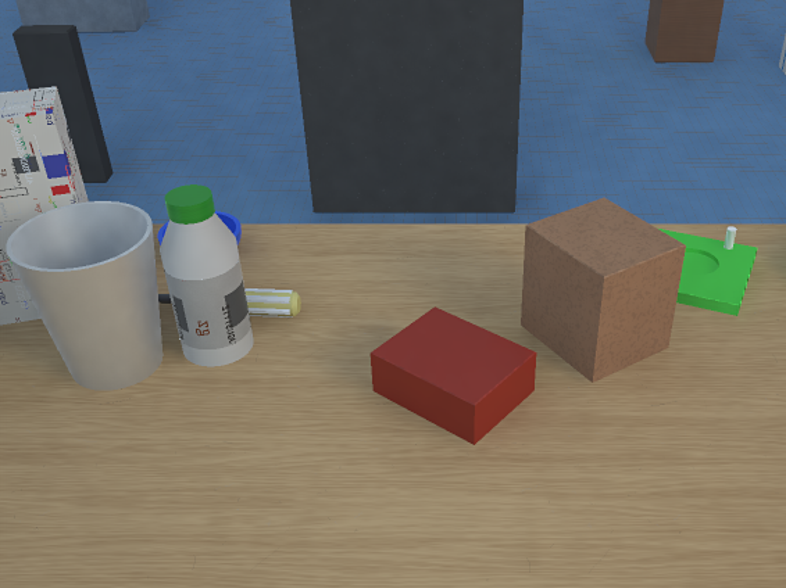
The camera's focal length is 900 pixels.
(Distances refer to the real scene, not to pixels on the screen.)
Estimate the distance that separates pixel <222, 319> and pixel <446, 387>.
16.8cm
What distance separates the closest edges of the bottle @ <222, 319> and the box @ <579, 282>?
19.7cm
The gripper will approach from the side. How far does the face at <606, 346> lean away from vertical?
0°
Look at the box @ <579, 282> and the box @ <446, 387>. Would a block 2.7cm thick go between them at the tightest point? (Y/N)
Y
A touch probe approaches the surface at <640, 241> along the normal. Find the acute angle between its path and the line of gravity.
0°
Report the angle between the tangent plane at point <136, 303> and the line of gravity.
7°
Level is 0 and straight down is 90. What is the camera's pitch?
34°
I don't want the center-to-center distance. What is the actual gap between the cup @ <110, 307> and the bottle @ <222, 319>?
0.3cm
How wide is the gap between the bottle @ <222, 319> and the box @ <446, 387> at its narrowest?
10.3cm
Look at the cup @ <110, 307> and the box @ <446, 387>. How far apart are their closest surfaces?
15.1cm
